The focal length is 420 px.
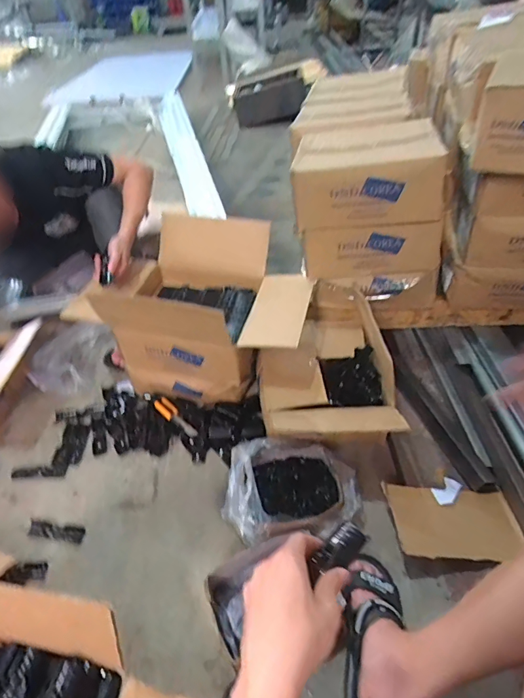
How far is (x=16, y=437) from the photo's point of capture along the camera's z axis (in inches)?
42.56

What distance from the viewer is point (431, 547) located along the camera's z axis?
30.23 inches

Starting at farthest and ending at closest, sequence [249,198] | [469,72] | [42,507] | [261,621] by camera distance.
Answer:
[249,198]
[469,72]
[42,507]
[261,621]

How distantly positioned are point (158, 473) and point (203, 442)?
12.3 centimetres

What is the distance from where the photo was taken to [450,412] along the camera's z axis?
3.404 ft

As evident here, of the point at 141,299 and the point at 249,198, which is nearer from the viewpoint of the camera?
the point at 141,299

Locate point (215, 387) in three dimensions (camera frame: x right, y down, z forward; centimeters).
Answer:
(-11.5, 9.4, 103.6)

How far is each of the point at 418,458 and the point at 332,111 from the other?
105.1cm

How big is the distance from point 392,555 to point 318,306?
61.7cm

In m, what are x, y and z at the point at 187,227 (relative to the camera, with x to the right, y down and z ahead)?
(-0.201, -0.326, 1.134)

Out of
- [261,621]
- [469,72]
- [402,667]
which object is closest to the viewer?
[261,621]

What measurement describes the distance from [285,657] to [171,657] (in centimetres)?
53.3

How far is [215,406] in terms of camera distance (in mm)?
1058

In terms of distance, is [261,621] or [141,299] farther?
[141,299]

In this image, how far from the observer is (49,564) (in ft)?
2.77

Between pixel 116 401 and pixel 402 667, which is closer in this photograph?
pixel 402 667

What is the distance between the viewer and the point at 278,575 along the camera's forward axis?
37.0cm

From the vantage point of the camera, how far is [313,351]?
3.545 feet

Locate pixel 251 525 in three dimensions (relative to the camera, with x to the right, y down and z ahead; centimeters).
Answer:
(-1.9, 32.8, 78.3)

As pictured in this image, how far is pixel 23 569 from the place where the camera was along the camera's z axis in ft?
2.72

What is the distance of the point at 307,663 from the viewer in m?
0.32

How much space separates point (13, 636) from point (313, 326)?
0.87 meters

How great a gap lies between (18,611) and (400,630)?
555mm
